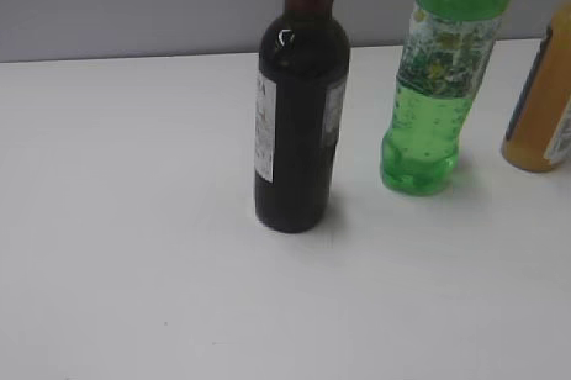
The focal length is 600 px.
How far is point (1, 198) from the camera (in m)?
0.495
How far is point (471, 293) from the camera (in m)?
0.427
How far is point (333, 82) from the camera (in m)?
0.379
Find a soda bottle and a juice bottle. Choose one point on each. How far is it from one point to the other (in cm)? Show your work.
Soda bottle: pixel (432, 101), depth ≈ 44.1 cm
Juice bottle: pixel (555, 94), depth ≈ 46.1 cm
Offset across the image ≈ 10.0 cm
Depth offset = 46.1 − 44.1 = 2.0 cm
Total distance = √(offset across the image² + depth offset²) = √(10.0² + 2.0²) = 10.2 cm
